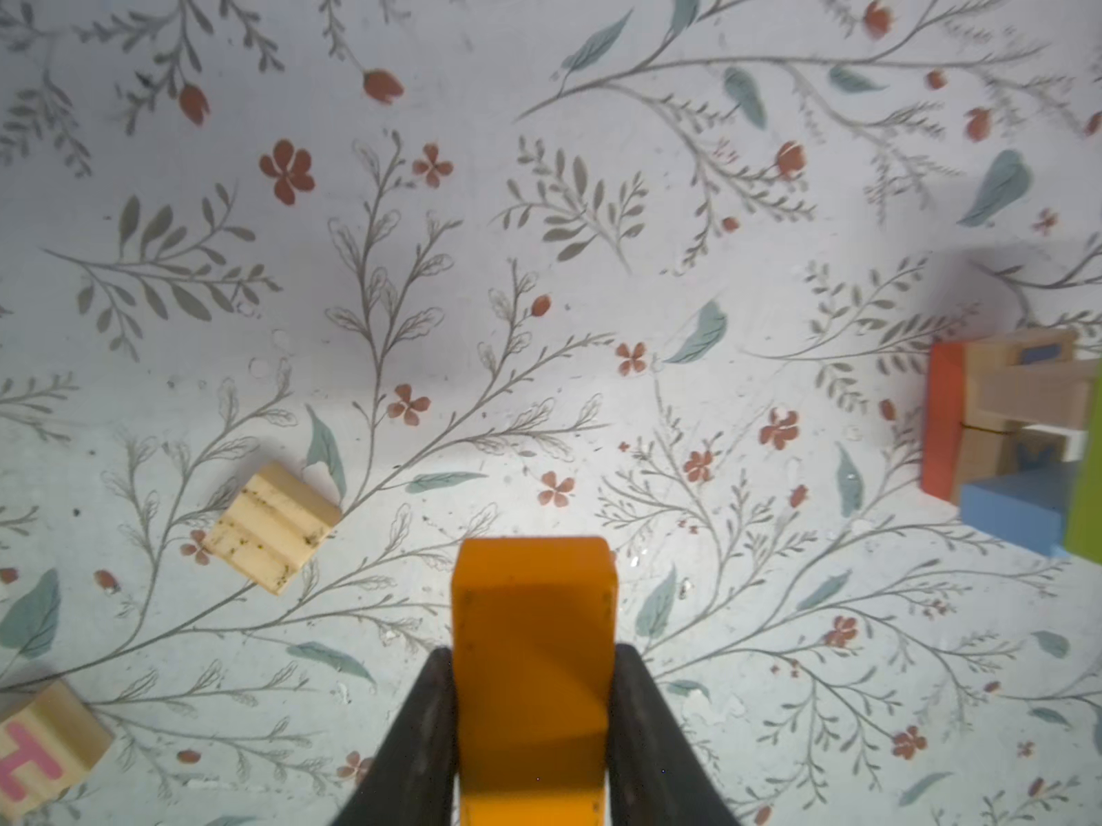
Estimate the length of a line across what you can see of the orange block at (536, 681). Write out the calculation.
Actual size ≈ 2.7 cm
Edges: (454, 681), (611, 681)
Size in the image = 611 − 454 = 157 px
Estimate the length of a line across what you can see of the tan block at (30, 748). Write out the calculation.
Actual size ≈ 3.2 cm
Edges: (3, 715), (65, 790)
Size in the image = √((65 − 3)² + (790 − 715)²) = 97 px
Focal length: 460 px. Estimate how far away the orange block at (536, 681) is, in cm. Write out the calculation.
Depth = focal length × actual size / size in the image = 460 × 2.7 / 157 = 7.9 cm
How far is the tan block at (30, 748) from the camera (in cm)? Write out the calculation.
Depth = focal length × actual size / size in the image = 460 × 3.2 / 97 = 15.2 cm
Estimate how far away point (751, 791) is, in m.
0.215
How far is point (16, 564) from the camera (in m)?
0.158
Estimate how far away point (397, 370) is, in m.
0.164
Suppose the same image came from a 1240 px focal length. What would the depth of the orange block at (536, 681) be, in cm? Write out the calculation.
Depth = focal length × actual size / size in the image = 1240 × 2.7 / 157 = 21.3 cm
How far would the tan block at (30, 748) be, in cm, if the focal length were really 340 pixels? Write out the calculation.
Depth = focal length × actual size / size in the image = 340 × 3.2 / 97 = 11.2 cm
